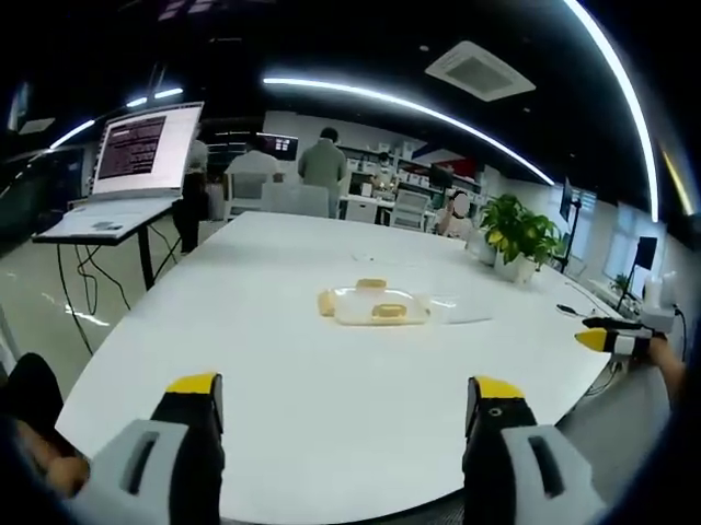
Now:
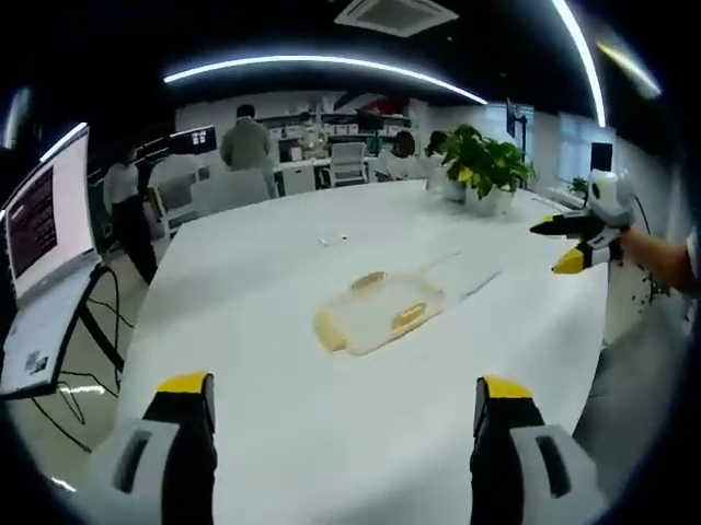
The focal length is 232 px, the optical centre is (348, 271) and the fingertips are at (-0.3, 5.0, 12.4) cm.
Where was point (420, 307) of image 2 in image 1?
[399, 308]
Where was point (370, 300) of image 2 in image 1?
[367, 295]
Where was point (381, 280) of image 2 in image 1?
[382, 288]
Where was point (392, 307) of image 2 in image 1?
[379, 302]
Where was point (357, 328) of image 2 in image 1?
[345, 305]
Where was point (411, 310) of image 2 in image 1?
[391, 306]
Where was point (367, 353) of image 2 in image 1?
[348, 325]
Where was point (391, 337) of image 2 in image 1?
[372, 322]
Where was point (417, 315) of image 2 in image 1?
[397, 314]
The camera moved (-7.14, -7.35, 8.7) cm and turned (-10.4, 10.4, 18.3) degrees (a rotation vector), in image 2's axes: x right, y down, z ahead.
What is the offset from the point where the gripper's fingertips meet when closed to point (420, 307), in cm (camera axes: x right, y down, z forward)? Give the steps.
Same point in image 1: (399, 308)
Lens distortion: small
Corrected for the turn = (399, 308) rotated by (10.4, -10.4, -18.3) degrees = (359, 255)
Shift in x = 359 − 420 = -61 px
Pixels from centre = 359 − 348 = 11 px
Depth = (focal length × move right − pixels from centre × move ahead) ÷ shift = (232 × (-7.14) − 11 × 8.7) ÷ (-61) = (-1656.48 − 95.7) ÷ (-61) = -1752.18 ÷ (-61) = 28.7 cm
Right of the camera ≈ 9.3 cm
Down from the camera ≈ 4.8 cm
From the fingertips = (right, down, depth) − fingertips = (9.3, 4.8, 28.7) − (-0.3, 5.0, 12.4) = (9.6, -0.2, 16.3) cm
Between the fingers? no
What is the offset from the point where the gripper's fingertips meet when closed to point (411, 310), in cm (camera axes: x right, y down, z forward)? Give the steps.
Same point in image 1: (391, 306)
Lens distortion: small
Corrected for the turn = (391, 306) rotated by (10.4, -10.4, -18.3) degrees = (351, 256)
Shift in x = 351 − 411 = -60 px
Pixels from centre = 351 − 348 = 3 px
Depth = (focal length × move right − pixels from centre × move ahead) ÷ shift = (232 × (-7.14) − 3 × 8.7) ÷ (-60) = (-1656.48 − 26.1) ÷ (-60) = -1682.58 ÷ (-60) = 28.0 cm
Right of the camera ≈ 7.9 cm
Down from the camera ≈ 4.9 cm
From the fingertips = (right, down, depth) − fingertips = (7.9, 4.9, 28.0) − (-0.3, 5.0, 12.4) = (8.2, -0.1, 15.6) cm
Between the fingers? no
